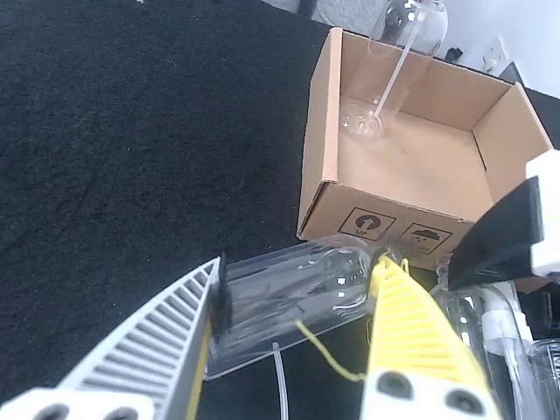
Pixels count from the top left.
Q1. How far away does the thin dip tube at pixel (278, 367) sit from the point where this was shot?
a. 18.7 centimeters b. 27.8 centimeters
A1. a.

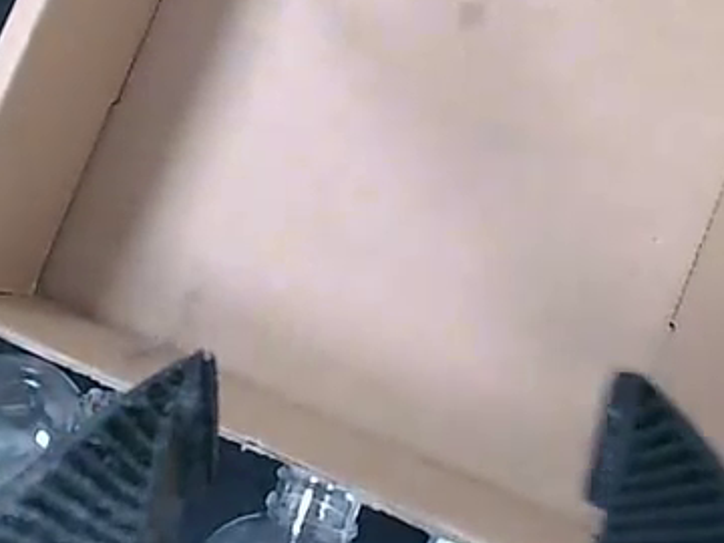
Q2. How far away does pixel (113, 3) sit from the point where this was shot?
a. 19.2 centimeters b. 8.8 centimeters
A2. a.

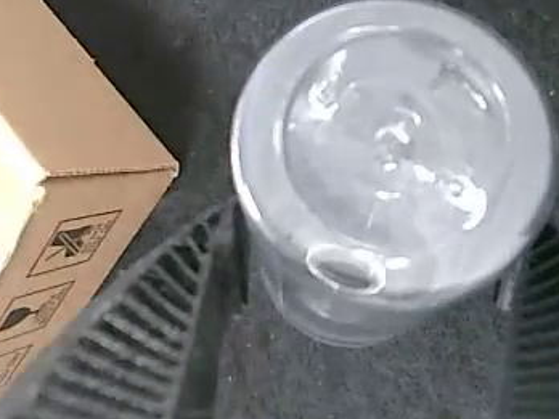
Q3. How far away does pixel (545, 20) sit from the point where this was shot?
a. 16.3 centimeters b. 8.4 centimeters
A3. a.

